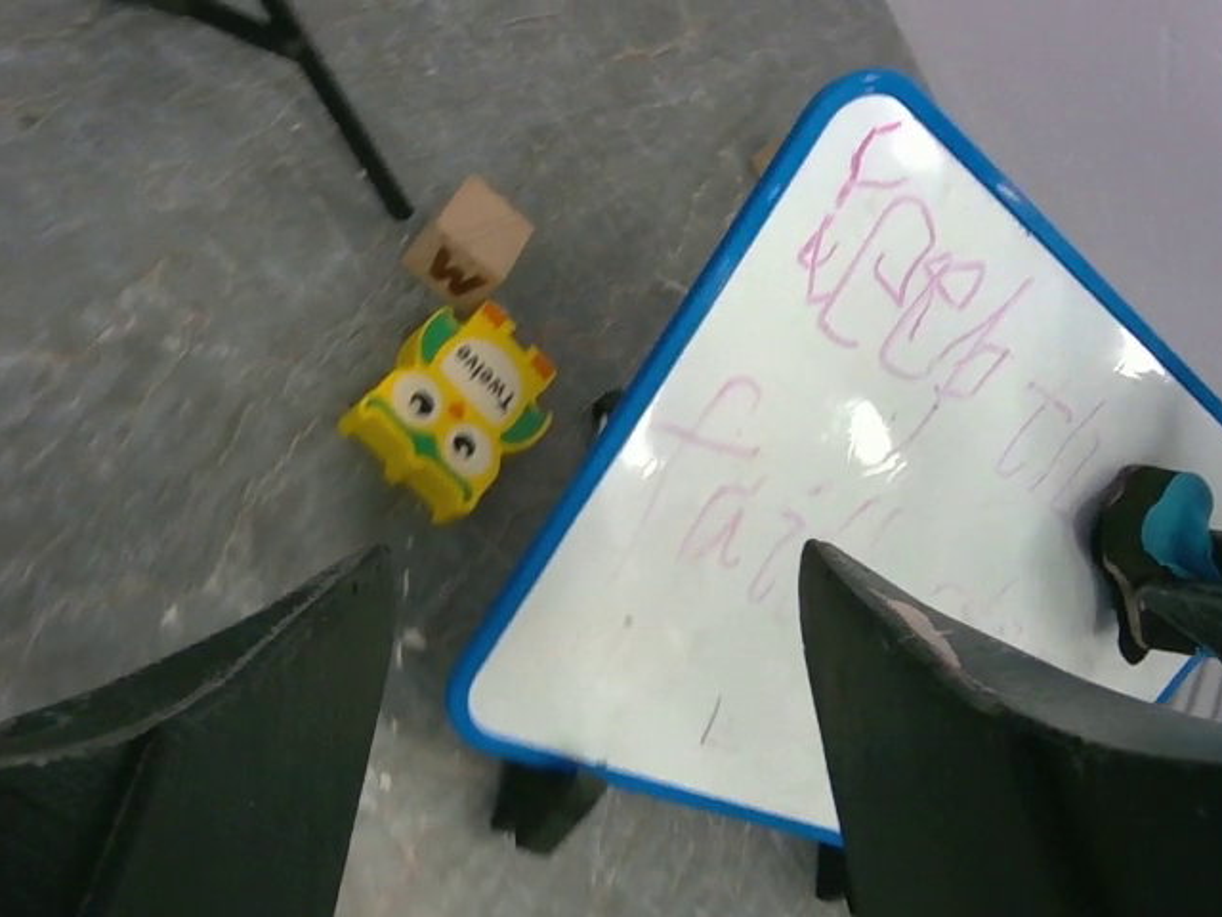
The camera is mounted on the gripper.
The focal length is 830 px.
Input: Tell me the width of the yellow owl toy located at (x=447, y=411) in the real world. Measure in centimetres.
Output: It measures about 6.5 centimetres.
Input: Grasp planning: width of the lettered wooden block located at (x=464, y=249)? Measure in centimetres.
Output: 3.9 centimetres
